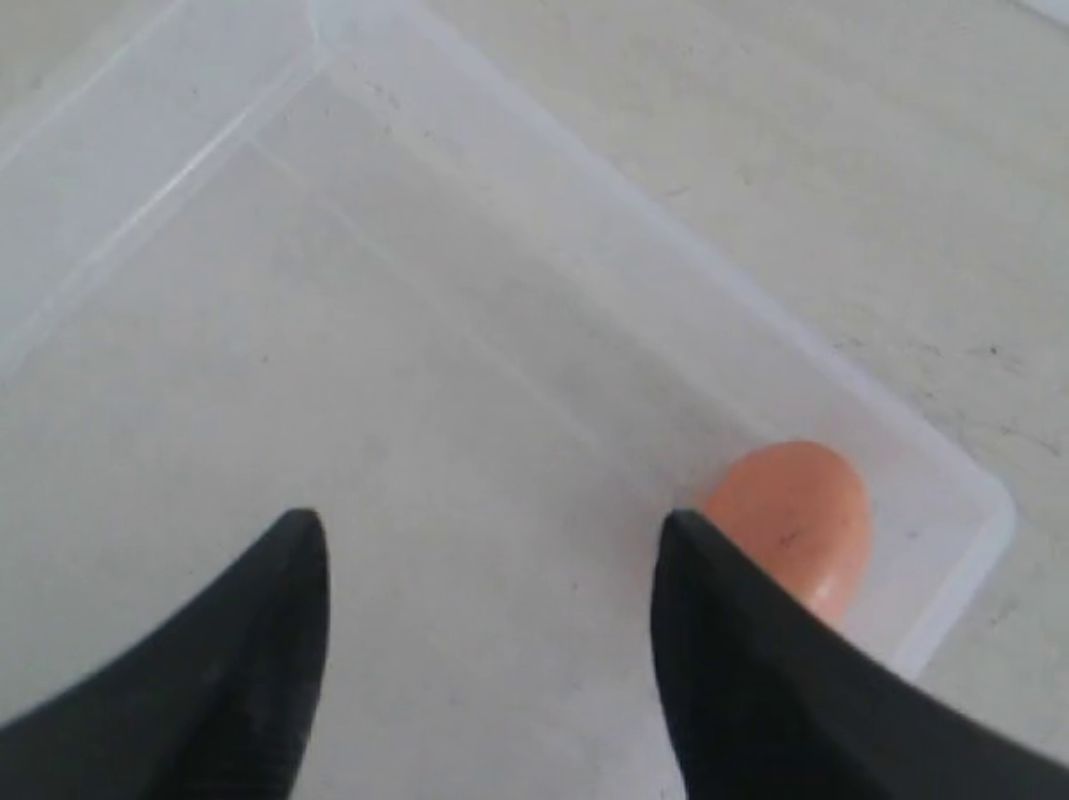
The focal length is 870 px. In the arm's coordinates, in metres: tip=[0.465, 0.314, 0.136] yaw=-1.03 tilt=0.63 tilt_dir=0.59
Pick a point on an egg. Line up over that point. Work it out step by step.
Egg: at (788, 504)
Where the gripper would land: (502, 577)
Gap right in the image ≈ 0.069 m
Gap up in the image ≈ 0.017 m
Image right, in the arm's axes = (cos(yaw), sin(yaw)) = (cos(-1.03), sin(-1.03)) = (0.515, -0.857)
Image up, in the arm's axes = (-sin(yaw), cos(yaw)) = (0.857, 0.515)
Move = gap right × image right + gap up × image up = 0.069 × (0.515, -0.857) + 0.017 × (0.857, 0.515) = (0.050, -0.050) m
New position = tip + move = (0.465, 0.314) + (0.050, -0.050) = (0.515, 0.264) m
Distance to move = √(0.050² + (-0.050)²) = 0.071 m
Lined up already (within 0.02 m)? 0.071 ≥ 0.02, so no
